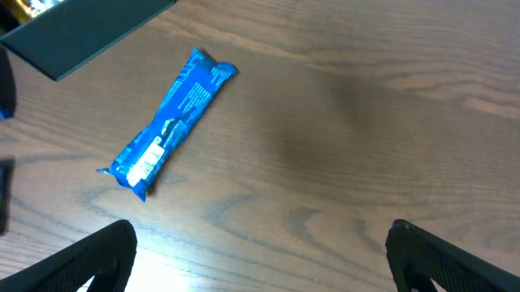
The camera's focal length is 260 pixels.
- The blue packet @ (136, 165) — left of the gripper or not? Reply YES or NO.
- YES
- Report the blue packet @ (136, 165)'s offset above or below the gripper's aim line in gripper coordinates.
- 2.3 inches down.
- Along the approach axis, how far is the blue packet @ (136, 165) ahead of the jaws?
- 6.4 inches forward.
